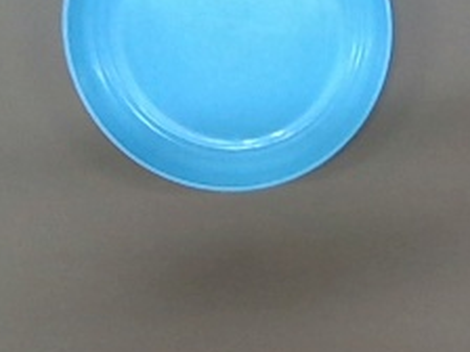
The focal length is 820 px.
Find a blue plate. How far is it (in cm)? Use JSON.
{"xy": [229, 26], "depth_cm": 50.6}
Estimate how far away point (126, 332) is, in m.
0.557
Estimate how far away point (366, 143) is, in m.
0.532
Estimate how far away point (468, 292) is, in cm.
55.9
